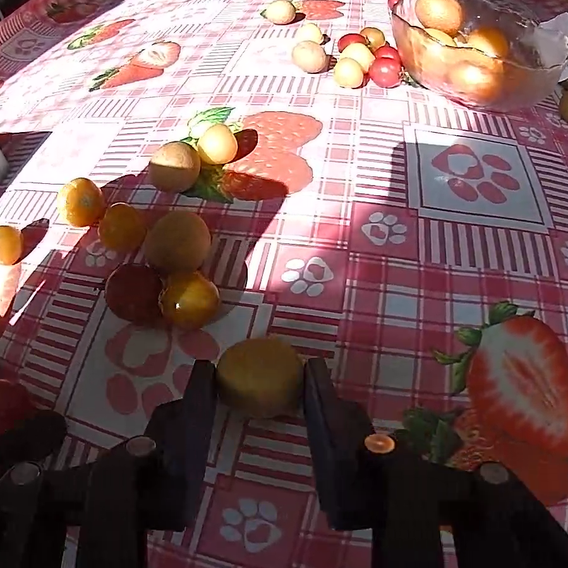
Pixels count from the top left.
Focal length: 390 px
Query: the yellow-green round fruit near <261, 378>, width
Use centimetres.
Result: 2.5
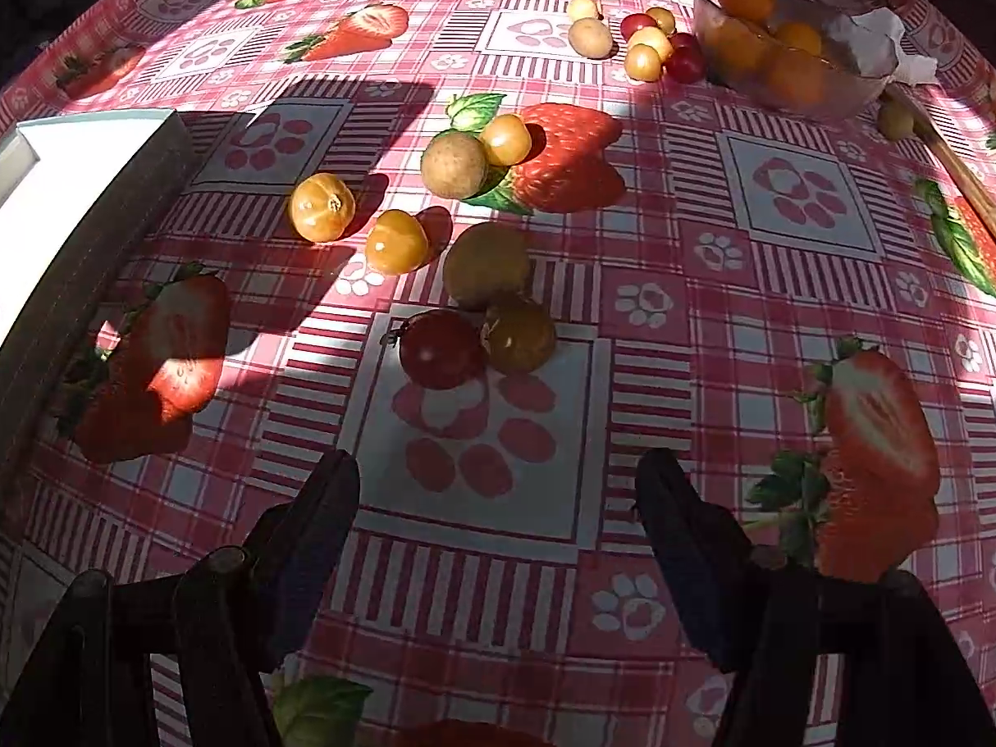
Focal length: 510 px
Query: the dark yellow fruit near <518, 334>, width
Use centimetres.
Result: 2.0
